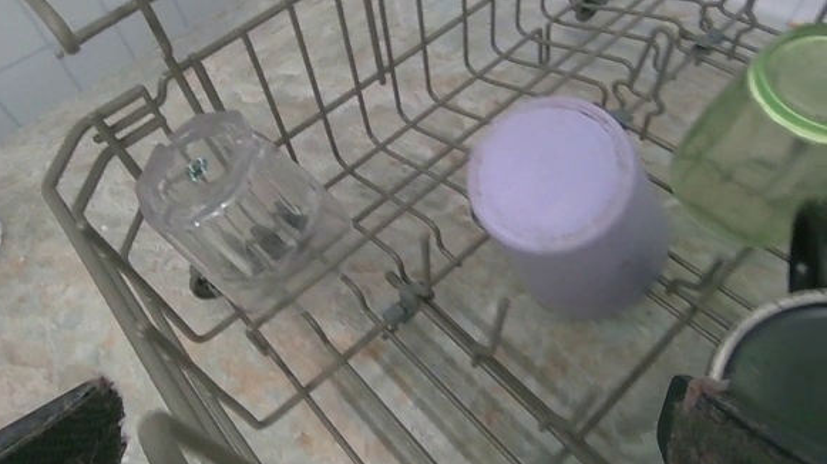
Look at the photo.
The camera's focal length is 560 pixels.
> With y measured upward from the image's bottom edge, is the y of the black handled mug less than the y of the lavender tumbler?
yes
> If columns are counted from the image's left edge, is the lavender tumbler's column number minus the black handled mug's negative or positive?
negative
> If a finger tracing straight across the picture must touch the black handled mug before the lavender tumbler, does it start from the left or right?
right
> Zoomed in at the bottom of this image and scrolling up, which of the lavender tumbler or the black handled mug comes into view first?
the black handled mug
